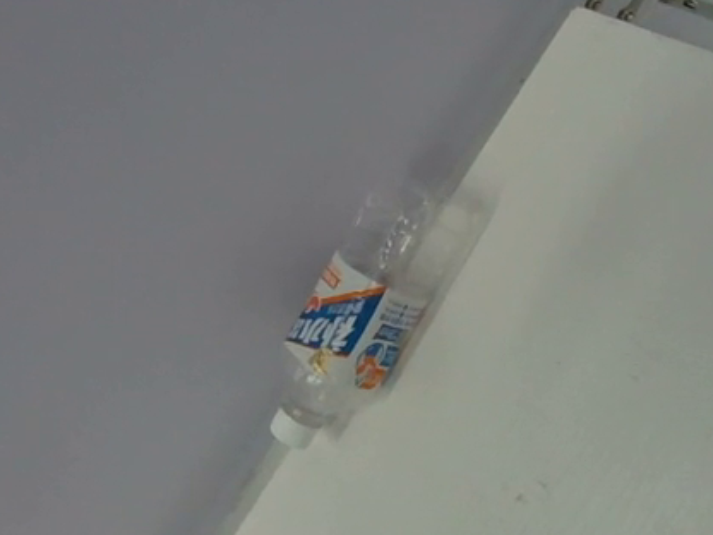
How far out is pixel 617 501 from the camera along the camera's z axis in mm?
343

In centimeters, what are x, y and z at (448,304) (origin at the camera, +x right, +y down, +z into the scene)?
(6.3, 2.5, 45.6)

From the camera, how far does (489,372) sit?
1.381 feet

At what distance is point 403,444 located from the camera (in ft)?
1.528

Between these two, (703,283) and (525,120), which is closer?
(703,283)

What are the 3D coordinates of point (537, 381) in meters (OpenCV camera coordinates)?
(0.107, 0.067, 0.393)

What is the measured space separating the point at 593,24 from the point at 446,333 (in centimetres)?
22.2

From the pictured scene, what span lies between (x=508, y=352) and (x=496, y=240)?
7.2 centimetres

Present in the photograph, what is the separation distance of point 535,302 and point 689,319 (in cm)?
9.5

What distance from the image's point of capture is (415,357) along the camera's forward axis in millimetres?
472

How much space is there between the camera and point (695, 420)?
32.0 cm

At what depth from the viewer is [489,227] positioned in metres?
0.439

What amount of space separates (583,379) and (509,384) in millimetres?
51

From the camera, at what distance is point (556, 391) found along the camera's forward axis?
382 mm

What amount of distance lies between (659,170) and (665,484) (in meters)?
0.164

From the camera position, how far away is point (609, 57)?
0.392 meters

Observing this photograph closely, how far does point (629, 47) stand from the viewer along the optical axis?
0.383m

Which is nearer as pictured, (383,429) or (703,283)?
(703,283)

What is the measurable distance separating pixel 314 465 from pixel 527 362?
0.686 ft

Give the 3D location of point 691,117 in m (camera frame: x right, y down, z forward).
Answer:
(0.182, -0.081, 0.346)

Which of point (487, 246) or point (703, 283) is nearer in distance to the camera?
point (703, 283)
